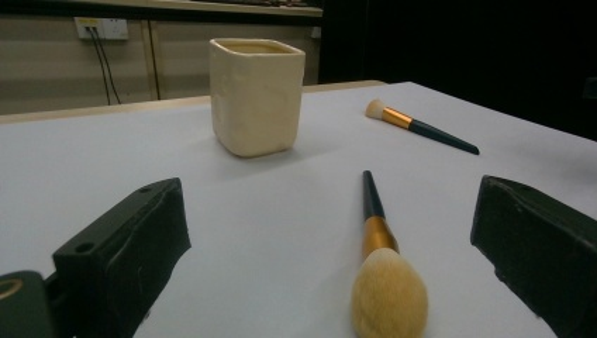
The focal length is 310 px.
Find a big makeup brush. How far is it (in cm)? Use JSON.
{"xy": [389, 302], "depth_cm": 15.1}
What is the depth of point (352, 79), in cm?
160.0
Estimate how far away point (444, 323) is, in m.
0.182
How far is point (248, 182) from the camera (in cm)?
29.1
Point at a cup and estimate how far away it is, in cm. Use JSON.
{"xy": [255, 65], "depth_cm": 27.7}
